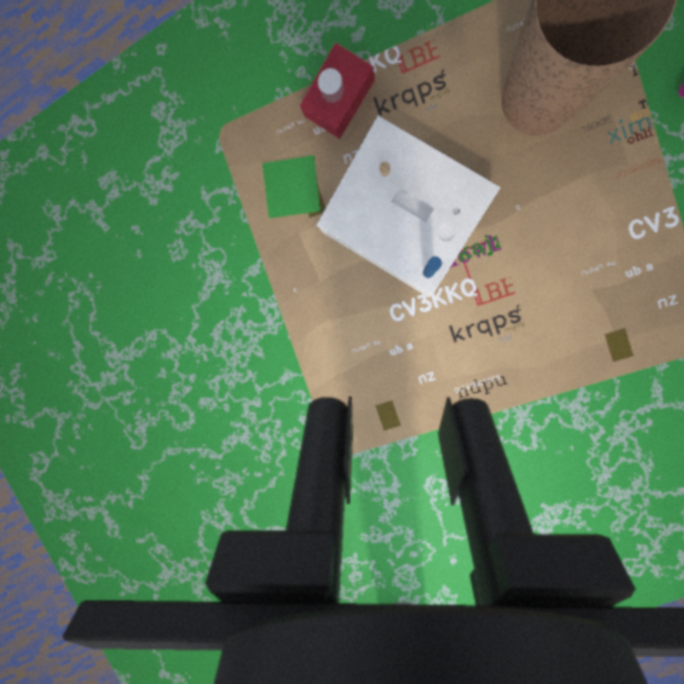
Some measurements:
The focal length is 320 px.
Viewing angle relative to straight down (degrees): 11°
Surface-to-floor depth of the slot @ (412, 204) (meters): 0.007 m
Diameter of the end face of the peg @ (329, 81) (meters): 0.023 m
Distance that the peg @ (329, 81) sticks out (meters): 0.013 m
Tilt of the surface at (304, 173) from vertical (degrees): 90°
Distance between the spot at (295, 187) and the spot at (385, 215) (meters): 0.116 m
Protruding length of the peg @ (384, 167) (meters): 0.008 m
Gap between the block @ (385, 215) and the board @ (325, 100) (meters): 0.036 m
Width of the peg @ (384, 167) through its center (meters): 0.011 m
